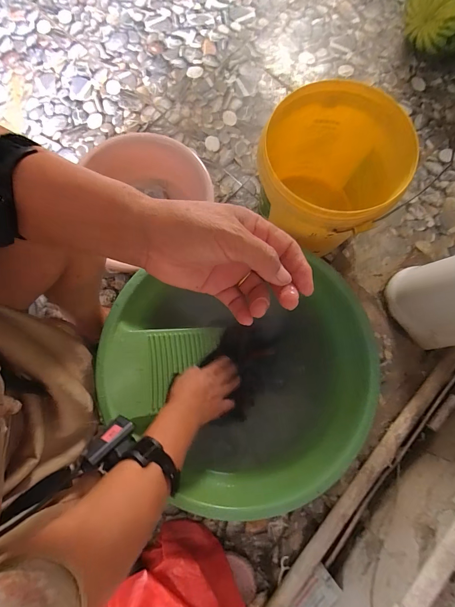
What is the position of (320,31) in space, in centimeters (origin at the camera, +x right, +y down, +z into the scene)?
(27.3, -80.3, 89.2)

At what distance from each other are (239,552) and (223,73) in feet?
3.879

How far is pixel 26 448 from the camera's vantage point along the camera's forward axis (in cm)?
41.8

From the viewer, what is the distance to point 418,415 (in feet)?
2.134

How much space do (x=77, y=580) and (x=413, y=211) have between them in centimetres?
91.8

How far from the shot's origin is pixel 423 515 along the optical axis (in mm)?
543

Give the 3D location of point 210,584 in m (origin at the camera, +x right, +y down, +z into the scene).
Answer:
(-0.031, 0.517, 0.556)

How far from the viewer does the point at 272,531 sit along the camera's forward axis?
0.625 meters

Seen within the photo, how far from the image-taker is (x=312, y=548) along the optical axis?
58.8 cm

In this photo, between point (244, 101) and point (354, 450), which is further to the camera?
point (244, 101)

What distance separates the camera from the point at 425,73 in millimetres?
870

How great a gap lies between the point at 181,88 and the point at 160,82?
5.9 centimetres

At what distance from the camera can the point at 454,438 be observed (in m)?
0.615

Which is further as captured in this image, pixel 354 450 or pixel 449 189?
pixel 449 189

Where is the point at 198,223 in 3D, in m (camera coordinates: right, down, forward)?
(-0.020, -0.055, 0.207)

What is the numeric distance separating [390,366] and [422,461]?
200mm

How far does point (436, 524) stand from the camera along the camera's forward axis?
51.3 cm

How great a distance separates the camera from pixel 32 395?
0.408 m

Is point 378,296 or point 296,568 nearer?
point 296,568

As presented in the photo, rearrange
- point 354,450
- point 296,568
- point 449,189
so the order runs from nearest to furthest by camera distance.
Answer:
point 354,450
point 296,568
point 449,189

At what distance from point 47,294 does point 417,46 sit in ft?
3.665

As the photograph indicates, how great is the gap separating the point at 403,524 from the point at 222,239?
66.3cm

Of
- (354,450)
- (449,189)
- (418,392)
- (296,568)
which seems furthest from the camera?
(449,189)
